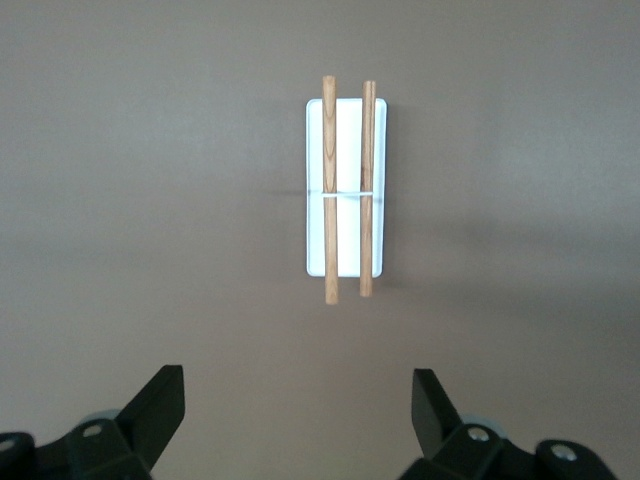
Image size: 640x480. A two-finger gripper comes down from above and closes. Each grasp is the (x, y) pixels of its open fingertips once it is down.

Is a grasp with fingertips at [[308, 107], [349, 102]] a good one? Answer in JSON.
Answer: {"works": false, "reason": "off_balance"}

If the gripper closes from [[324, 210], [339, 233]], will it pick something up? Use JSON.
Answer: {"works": false, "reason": "too_narrow"}

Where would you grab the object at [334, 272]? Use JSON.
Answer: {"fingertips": [[310, 181], [352, 211]]}

